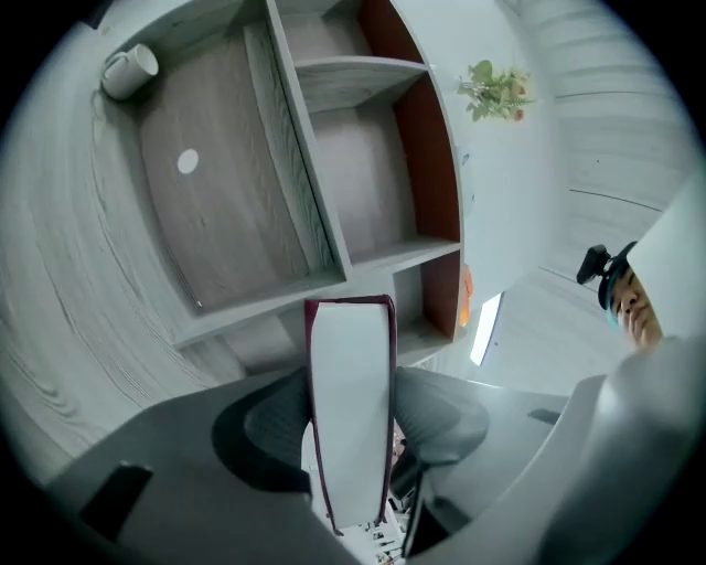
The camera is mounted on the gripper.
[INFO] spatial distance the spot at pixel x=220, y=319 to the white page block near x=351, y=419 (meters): 0.243
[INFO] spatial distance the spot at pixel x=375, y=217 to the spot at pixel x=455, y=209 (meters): 0.160
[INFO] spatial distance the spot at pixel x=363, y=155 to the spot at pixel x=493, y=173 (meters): 0.420
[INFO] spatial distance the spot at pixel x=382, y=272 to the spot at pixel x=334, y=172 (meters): 0.219
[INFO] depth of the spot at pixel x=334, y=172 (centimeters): 29.1
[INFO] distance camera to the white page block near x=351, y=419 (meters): 0.087
